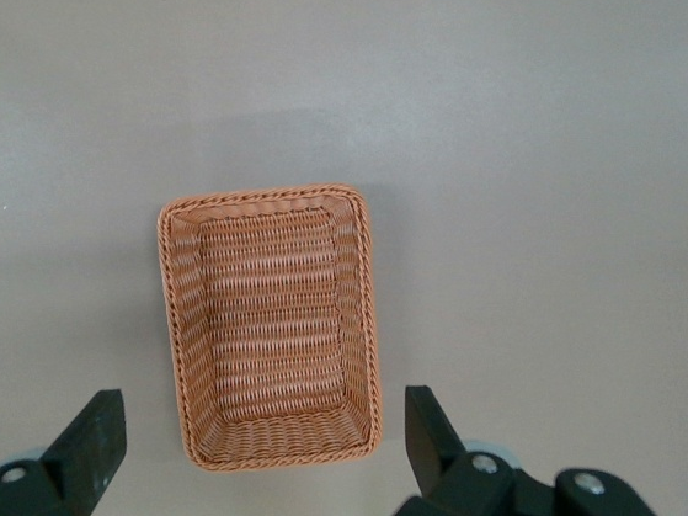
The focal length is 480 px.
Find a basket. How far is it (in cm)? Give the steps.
Position in the image: (265, 269)
Endpoints: (260, 191), (284, 464)
Apparent span = sqrt((284 - 260)^2 + (464 - 191)^2) = 274 px
Real span ≈ 33.4 cm
Distance = focal length * real span / apparent span = 480 * 33.4 / 274 = 58.5 cm
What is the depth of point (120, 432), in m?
0.146
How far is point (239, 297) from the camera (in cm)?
61.8
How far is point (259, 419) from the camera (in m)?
0.636
